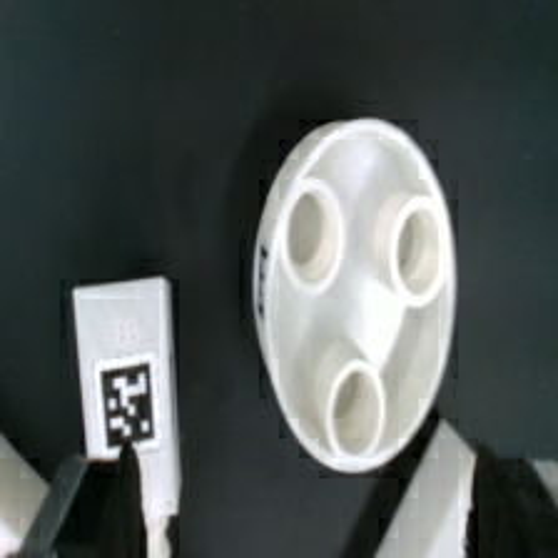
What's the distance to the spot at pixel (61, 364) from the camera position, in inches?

7.7in

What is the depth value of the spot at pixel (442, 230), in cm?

20.1cm

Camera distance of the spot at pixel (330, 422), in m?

0.197m

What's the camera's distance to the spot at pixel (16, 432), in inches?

7.6in

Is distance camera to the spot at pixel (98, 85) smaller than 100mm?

No

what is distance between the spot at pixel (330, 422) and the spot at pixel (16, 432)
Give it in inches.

6.1in

